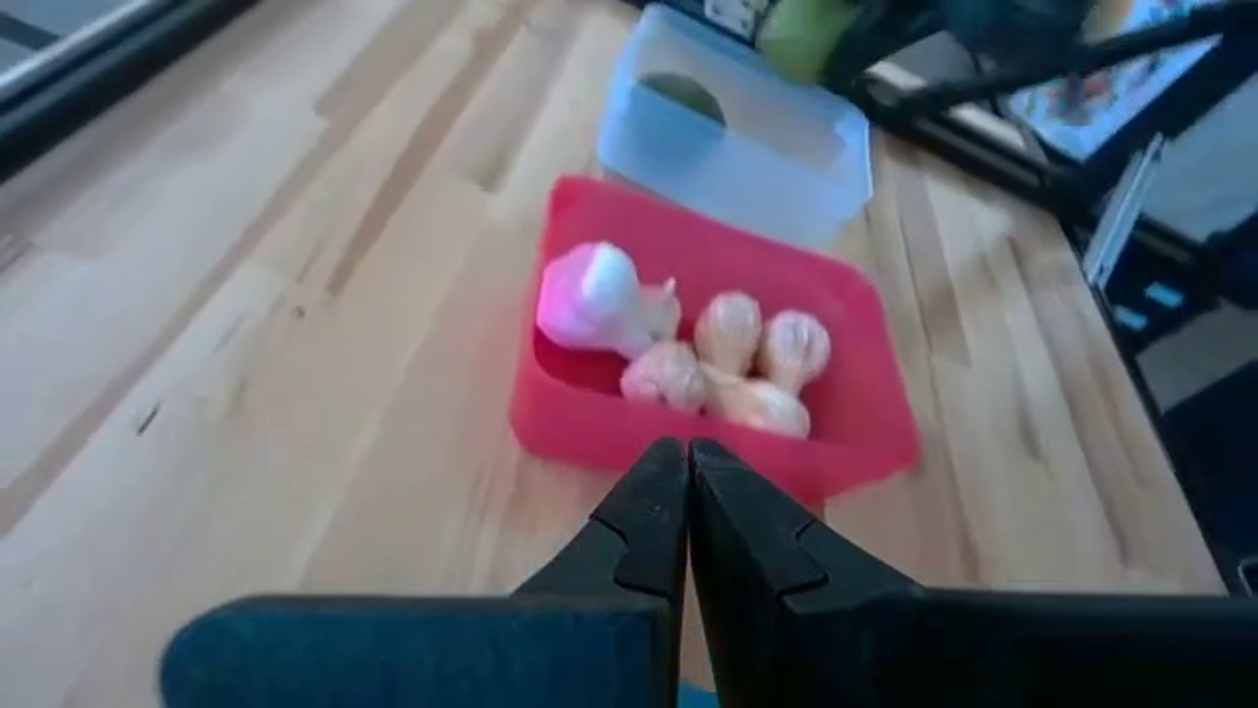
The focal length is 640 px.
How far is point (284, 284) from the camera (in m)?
0.292
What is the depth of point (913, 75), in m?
0.769
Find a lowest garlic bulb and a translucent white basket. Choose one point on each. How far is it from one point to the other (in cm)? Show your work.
Lowest garlic bulb: pixel (661, 380), depth: about 29.2 cm
Translucent white basket: pixel (771, 174), depth: about 40.8 cm
Gap in the image plane: about 14.9 cm
Depth gap = 40.8 - 29.2 = 11.6 cm
Distance = sqrt(gap in the image plane^2 + depth gap^2) = sqrt(14.9^2 + 11.6^2) = 18.9 cm
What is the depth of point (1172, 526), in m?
0.442
